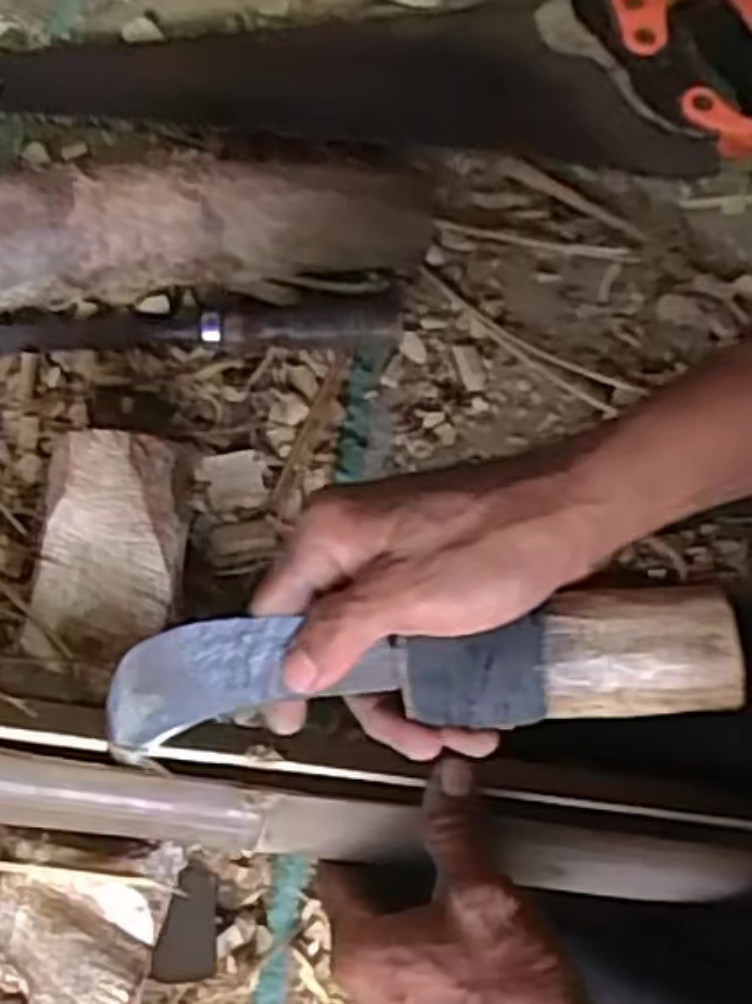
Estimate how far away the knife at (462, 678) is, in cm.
40.5
